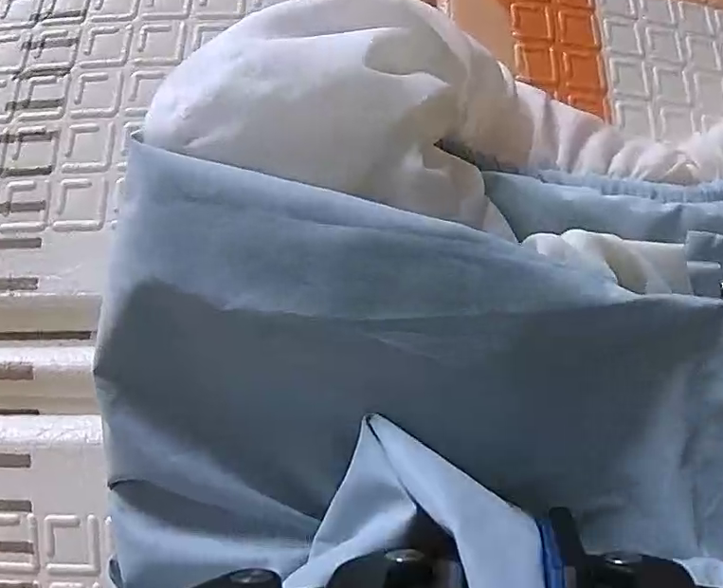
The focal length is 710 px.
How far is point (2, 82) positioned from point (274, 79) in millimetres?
110

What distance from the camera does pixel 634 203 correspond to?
16.6 cm

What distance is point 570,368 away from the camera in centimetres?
12.7

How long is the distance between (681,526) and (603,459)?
0.073 feet

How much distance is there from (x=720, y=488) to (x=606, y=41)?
153mm

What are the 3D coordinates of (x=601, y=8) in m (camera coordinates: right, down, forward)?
(0.078, -0.100, 0.219)

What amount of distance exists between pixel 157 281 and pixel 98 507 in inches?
2.68

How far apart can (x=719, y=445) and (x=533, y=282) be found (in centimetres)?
5.6

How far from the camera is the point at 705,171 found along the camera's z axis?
0.190 meters

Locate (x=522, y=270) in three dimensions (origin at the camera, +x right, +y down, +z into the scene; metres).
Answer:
(0.028, -0.004, 0.123)

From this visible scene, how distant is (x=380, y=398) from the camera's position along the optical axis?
0.414ft

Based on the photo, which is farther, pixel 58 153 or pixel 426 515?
pixel 58 153

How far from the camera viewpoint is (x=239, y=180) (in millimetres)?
123

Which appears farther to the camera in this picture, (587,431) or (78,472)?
(78,472)

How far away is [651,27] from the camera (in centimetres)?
22.0

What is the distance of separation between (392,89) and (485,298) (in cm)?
4.5

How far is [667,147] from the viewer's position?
0.642ft

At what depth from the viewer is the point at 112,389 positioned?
0.128 m

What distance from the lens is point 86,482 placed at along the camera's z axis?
0.521ft

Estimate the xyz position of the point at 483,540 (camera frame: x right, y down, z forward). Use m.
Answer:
(0.019, 0.040, 0.109)

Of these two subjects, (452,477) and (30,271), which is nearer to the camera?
(452,477)
